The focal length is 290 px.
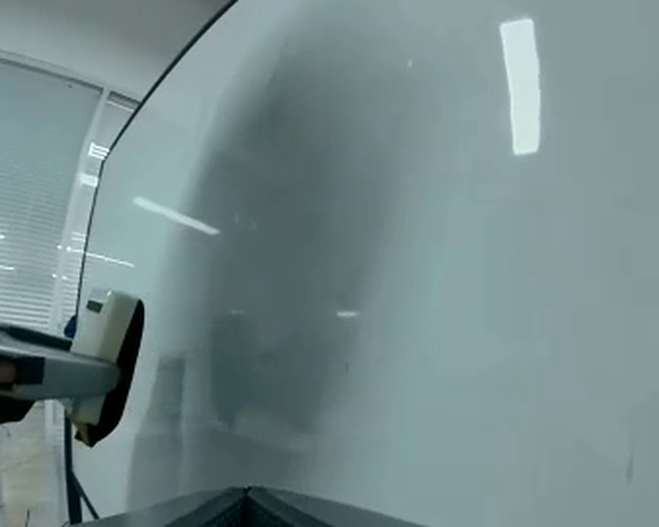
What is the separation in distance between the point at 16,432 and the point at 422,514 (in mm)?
1356

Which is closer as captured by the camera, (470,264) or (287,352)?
(470,264)

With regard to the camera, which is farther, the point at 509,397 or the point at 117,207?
the point at 117,207

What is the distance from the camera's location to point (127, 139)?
56.0cm

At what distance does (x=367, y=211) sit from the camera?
17.4 cm

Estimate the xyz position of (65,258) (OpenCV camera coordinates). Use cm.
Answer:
(-101.7, -7.6, 88.2)

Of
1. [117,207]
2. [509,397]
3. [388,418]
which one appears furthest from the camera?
[117,207]

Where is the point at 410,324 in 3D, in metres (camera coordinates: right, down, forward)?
(0.040, 0.029, 0.144)

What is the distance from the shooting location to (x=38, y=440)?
630 mm

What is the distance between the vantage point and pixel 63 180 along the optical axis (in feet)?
3.006

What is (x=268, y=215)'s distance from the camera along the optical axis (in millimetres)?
222

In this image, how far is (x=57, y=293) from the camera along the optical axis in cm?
83.4

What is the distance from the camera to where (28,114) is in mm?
815

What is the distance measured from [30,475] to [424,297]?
4.762 ft

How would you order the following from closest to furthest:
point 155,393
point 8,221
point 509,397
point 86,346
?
point 509,397, point 86,346, point 155,393, point 8,221

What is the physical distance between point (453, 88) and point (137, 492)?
499 millimetres

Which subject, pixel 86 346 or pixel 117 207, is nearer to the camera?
pixel 86 346

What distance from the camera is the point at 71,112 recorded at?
37.96 inches

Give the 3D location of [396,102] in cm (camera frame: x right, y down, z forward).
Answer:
(4.3, -9.8, 18.1)

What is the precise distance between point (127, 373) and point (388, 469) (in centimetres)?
19.8

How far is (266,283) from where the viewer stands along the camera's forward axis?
20.7cm

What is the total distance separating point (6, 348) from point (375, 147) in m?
0.254

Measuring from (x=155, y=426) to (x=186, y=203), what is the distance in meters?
0.256
